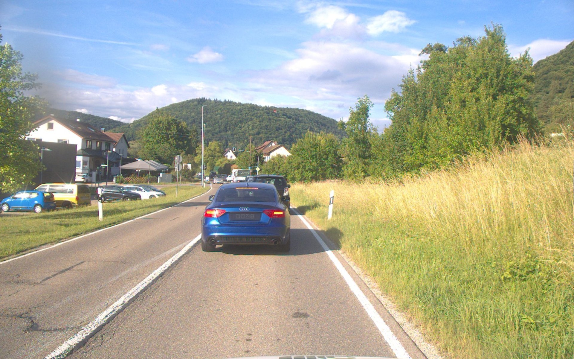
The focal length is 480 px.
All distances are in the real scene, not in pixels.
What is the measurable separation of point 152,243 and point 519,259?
763 centimetres

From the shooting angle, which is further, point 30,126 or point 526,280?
point 30,126

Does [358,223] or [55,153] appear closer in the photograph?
[358,223]

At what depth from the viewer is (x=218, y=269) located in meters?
8.04

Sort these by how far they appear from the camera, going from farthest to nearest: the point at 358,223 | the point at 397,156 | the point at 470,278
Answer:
the point at 397,156 → the point at 358,223 → the point at 470,278

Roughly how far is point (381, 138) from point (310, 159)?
31.6 m

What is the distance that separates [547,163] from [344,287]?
833cm

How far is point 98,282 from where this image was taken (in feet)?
22.8

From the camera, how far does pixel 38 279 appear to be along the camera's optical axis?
274 inches

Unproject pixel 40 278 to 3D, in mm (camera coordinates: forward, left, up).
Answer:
(7143, 3719, -1429)

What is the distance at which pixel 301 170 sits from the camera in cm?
5705

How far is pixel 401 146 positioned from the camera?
77.9 feet

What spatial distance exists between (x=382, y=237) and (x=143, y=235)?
20.6ft

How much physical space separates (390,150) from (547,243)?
18207 millimetres

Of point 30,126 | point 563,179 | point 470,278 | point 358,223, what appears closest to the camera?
point 470,278

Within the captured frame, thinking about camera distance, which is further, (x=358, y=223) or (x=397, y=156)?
(x=397, y=156)

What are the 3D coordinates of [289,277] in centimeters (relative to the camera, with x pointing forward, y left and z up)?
(748, 4, -149)

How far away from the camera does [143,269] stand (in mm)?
7964

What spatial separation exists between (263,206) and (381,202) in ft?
23.6

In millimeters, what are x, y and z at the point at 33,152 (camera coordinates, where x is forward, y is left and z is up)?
(20075, 10746, 959)

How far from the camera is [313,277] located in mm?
7412

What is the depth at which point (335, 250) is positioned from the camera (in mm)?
10319

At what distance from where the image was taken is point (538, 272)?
6.62m
